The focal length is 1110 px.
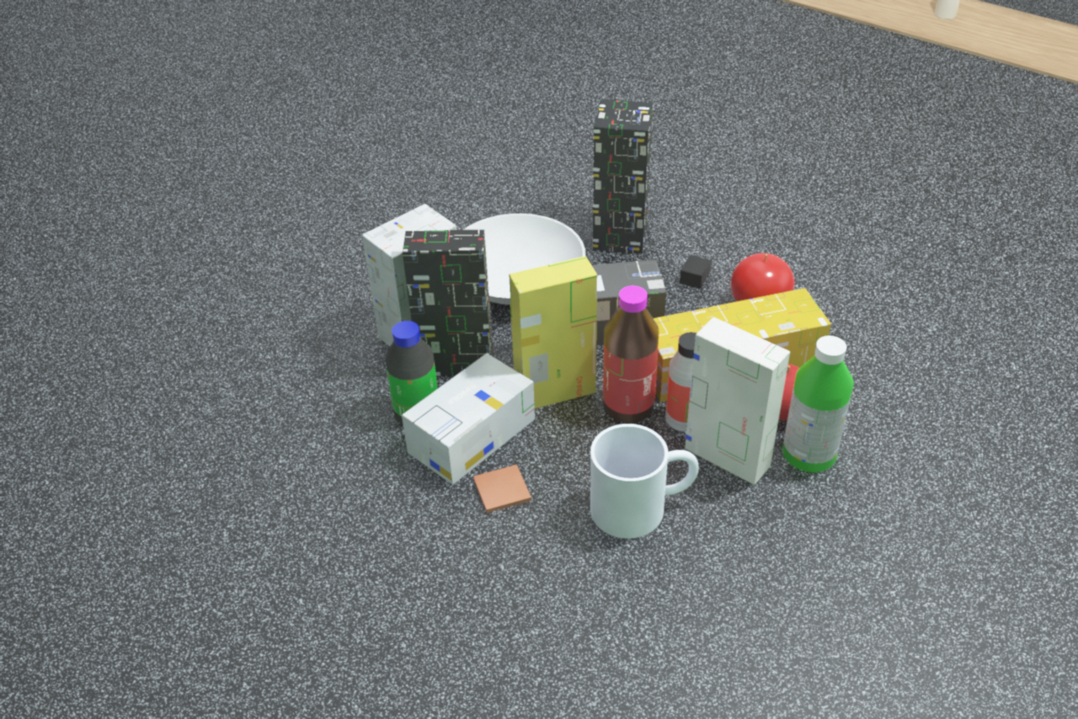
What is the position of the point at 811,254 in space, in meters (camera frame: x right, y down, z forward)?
(0.376, -0.145, 1.534)

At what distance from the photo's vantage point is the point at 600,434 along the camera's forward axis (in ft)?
3.825

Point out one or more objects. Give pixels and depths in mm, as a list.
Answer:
- box [735,399]: 1172 mm

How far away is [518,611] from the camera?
3.662 ft

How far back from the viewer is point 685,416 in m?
1.276

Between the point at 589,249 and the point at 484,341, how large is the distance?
0.292 m

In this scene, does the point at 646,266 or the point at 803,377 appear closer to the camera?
the point at 803,377

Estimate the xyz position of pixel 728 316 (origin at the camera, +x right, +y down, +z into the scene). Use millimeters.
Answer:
(228, -52, 1333)

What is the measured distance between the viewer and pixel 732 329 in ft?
3.800

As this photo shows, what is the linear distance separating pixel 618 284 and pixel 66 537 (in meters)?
0.693

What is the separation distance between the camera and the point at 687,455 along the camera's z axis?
1.162 metres

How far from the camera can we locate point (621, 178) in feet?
4.805

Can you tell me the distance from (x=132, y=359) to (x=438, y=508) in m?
0.477

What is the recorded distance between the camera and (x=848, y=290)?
147.6 cm

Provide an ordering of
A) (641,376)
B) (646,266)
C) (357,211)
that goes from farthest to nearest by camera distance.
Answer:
1. (357,211)
2. (646,266)
3. (641,376)

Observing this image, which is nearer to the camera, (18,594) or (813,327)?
(18,594)

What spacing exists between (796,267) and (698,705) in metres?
0.686

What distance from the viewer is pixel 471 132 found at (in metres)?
1.793
